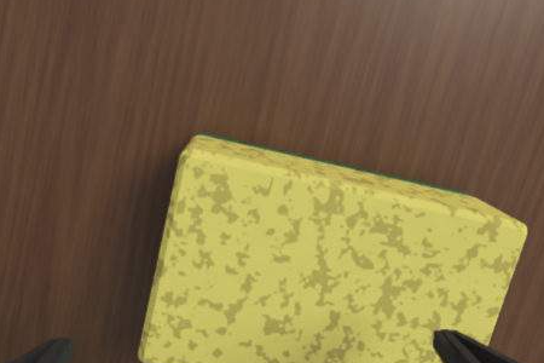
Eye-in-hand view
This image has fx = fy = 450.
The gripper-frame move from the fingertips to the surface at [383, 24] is 0.05 meters right, 0.08 meters up and 0.06 meters forward.
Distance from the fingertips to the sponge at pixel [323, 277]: 0.03 meters.
